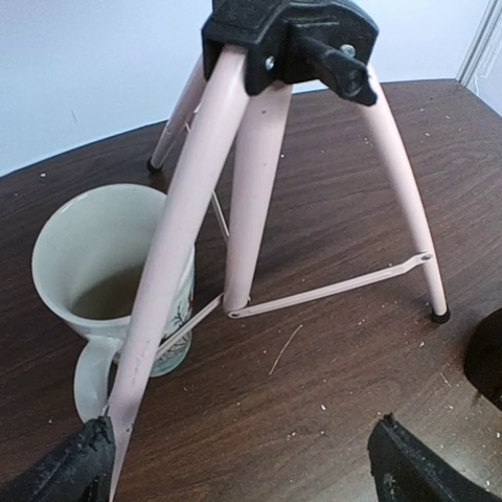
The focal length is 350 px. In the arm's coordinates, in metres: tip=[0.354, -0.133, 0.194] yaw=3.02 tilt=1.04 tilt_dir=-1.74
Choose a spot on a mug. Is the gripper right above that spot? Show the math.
Mug: pixel (93, 245)
Spot straight below the gripper: (228, 462)
Gap right in the picture ≈ -0.096 m
Gap up in the picture ≈ 0.126 m
Picture right, in the arm's axes = (cos(yaw), sin(yaw)) = (cos(3.02), sin(3.02)) = (-0.993, 0.121)
Picture up, in the arm's axes = (-sin(yaw), cos(yaw)) = (-0.121, -0.993)
Move = gap right × picture right + gap up × picture up = -0.096 × (-0.993, 0.121) + 0.126 × (-0.121, -0.993) = (0.080, -0.137) m
New position = tip + move = (0.354, -0.133) + (0.080, -0.137) = (0.434, -0.270) m
Length of the move = √(0.080² + (-0.137)²) = 0.159 m
Lined up (within 0.02 m)? 0.159 ≥ 0.02, so no
